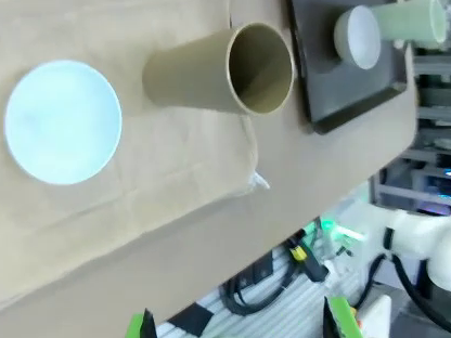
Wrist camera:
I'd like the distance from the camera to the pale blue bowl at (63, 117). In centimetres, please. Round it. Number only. 36
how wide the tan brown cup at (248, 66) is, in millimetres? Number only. 71
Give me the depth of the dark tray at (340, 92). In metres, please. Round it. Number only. 0.70
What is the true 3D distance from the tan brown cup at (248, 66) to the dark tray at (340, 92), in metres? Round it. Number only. 0.36
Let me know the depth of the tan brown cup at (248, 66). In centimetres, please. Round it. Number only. 40
